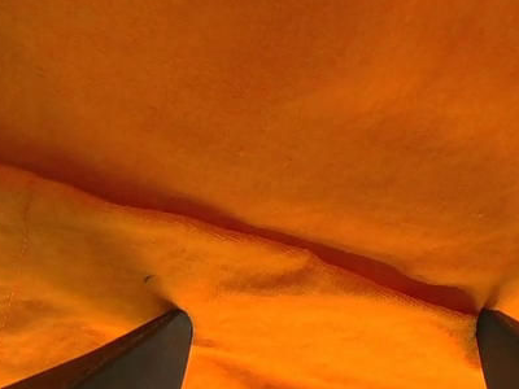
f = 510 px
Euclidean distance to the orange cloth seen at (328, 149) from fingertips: 0.06 metres.
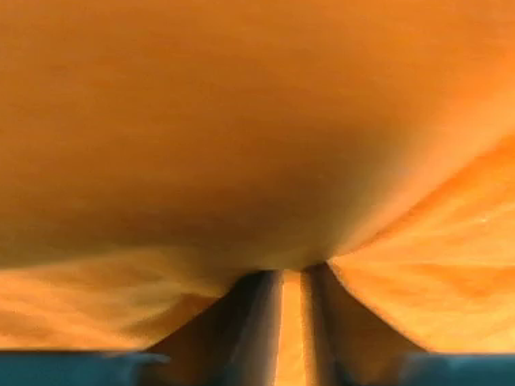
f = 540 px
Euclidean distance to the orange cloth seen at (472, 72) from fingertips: 0.07 metres.
